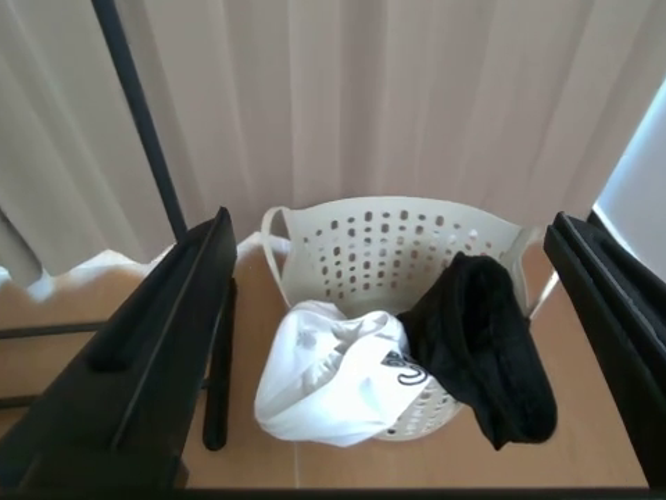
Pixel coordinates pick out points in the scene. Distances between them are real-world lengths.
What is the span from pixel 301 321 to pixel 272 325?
1.464 feet

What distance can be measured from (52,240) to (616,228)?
1.38 m

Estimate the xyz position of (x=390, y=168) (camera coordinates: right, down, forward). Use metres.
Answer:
(0.135, -0.187, 1.033)

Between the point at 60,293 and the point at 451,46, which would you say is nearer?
the point at 451,46

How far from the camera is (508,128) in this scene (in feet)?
3.25

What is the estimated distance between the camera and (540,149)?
1043mm

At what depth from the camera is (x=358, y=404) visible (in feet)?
1.93

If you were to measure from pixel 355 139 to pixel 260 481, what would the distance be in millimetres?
698

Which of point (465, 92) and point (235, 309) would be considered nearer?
point (465, 92)

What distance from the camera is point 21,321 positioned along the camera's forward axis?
3.493 ft

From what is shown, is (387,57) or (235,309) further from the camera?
(235,309)

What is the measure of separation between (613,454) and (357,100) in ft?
2.85

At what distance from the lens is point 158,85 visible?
836 millimetres

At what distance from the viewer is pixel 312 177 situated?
1.04 m

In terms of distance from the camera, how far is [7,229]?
0.98m

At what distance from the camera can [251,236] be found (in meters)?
1.19

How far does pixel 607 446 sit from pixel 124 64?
3.417ft

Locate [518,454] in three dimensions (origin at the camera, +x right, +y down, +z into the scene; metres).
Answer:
(0.359, 0.396, 0.844)

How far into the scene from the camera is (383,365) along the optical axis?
1.912 feet

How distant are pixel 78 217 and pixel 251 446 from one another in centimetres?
64.3

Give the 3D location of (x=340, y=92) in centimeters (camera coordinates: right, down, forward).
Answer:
(1.8, -31.5, 90.1)
